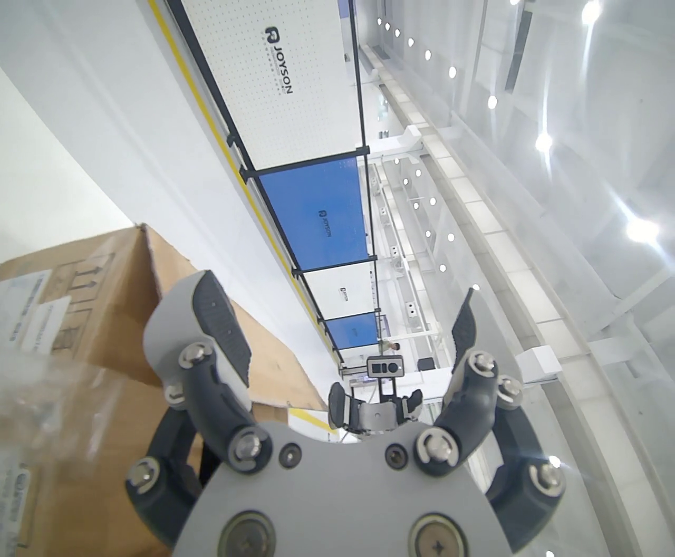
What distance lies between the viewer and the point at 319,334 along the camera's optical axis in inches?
183.32

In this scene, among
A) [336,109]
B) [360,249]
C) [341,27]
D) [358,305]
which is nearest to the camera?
[341,27]

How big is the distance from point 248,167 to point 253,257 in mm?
818

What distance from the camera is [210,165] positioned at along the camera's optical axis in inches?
70.33

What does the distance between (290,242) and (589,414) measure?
23.128 feet

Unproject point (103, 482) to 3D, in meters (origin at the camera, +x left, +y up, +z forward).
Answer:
(0.116, -0.097, 0.108)

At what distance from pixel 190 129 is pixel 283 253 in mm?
1754

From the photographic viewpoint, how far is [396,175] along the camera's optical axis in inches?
440.45

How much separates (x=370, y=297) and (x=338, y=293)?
0.551m

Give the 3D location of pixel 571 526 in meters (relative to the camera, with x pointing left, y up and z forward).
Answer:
(-5.008, -5.488, 4.700)

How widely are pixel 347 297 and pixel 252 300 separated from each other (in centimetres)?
207.9

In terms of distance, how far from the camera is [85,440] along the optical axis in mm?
109

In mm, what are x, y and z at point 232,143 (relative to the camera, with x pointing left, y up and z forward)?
(954, 1149, 2091)

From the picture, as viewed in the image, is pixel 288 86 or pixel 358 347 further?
pixel 358 347

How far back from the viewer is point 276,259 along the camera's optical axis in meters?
2.933

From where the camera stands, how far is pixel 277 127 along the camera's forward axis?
202.1 centimetres

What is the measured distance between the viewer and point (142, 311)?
15.2 centimetres

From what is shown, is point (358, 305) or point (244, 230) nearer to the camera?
point (244, 230)

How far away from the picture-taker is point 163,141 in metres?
1.332

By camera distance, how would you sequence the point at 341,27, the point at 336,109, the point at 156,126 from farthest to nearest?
1. the point at 336,109
2. the point at 341,27
3. the point at 156,126

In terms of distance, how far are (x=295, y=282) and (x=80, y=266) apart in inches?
135.55

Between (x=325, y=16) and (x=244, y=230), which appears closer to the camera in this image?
(x=325, y=16)

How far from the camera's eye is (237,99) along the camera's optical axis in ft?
6.013
